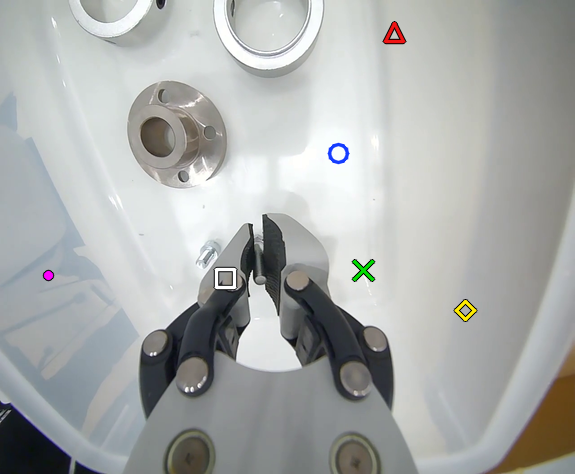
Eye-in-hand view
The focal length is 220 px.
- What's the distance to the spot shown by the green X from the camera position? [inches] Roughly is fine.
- around 6 inches
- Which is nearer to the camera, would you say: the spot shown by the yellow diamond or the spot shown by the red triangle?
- the spot shown by the red triangle
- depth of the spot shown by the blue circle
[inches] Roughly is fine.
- around 5 inches
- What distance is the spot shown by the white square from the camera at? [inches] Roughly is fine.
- around 3 inches
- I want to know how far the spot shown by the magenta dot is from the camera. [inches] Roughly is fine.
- around 7 inches
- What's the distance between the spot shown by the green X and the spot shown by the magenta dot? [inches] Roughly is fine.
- around 10 inches
